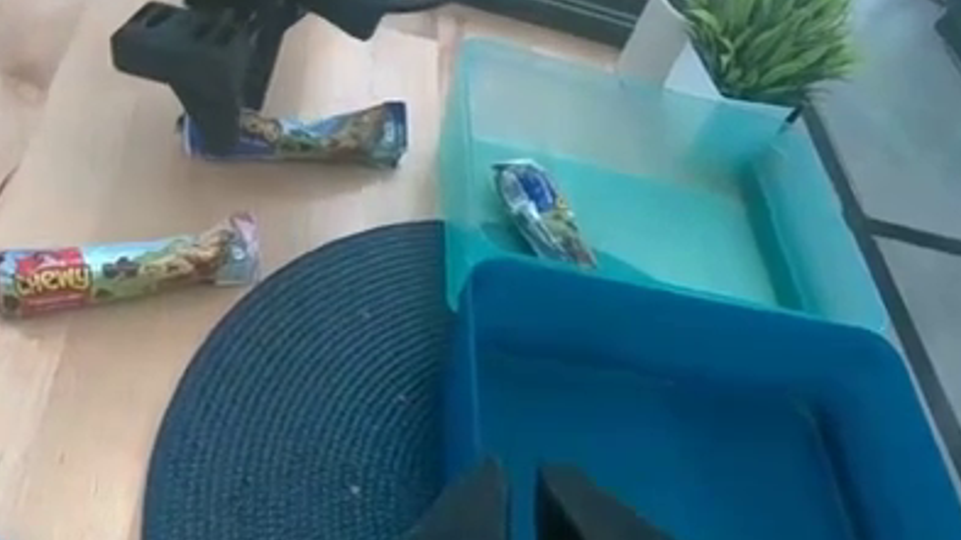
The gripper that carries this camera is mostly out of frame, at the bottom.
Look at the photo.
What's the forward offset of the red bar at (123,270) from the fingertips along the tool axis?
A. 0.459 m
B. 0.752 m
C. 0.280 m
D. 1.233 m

C.

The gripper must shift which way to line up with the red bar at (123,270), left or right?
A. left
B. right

A.

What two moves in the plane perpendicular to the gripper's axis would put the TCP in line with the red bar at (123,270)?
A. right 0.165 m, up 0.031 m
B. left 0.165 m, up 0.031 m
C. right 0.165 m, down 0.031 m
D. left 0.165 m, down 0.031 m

D.

